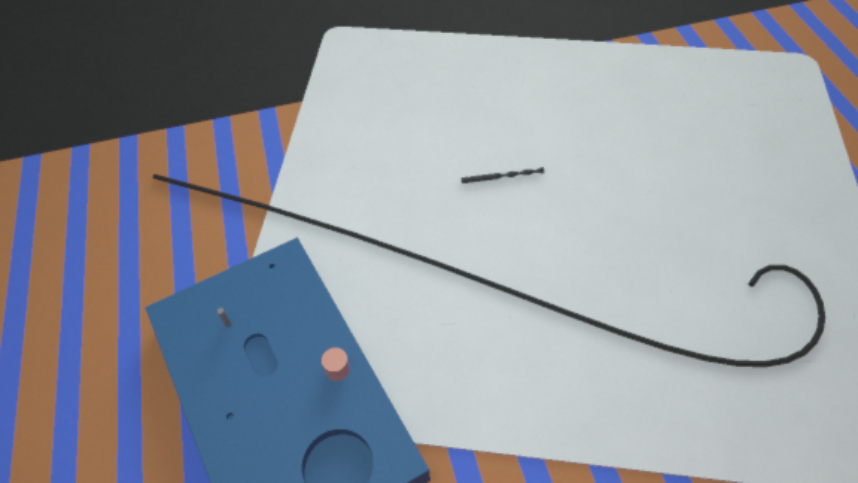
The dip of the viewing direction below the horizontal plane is 56 deg.
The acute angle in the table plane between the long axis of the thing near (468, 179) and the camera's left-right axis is 8 deg.
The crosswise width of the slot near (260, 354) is 1.7 cm.
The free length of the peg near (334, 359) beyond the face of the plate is 1.6 cm.
